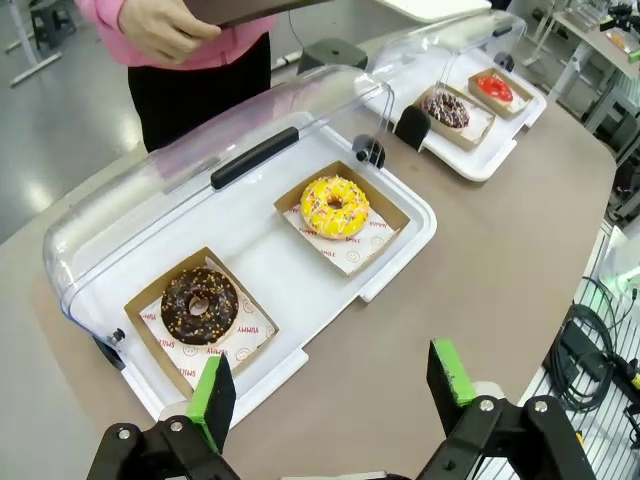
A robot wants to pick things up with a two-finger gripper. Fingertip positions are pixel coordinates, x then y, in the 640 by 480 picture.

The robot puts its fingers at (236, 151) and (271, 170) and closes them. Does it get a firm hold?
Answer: Yes

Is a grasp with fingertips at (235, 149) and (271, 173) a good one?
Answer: Yes

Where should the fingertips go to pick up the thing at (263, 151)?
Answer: [[241, 145], [270, 173]]

